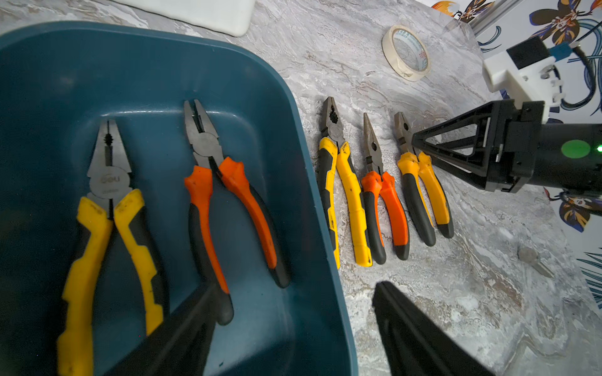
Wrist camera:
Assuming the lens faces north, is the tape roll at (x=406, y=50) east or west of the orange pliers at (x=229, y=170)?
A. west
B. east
B. east
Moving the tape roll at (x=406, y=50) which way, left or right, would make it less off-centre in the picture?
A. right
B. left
B. left
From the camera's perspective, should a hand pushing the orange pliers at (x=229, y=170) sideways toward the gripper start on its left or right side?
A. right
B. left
B. left
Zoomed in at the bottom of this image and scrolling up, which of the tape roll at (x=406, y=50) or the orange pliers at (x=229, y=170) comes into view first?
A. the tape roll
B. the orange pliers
B. the orange pliers
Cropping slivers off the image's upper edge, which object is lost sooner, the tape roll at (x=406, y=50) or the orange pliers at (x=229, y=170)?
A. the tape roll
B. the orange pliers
A. the tape roll
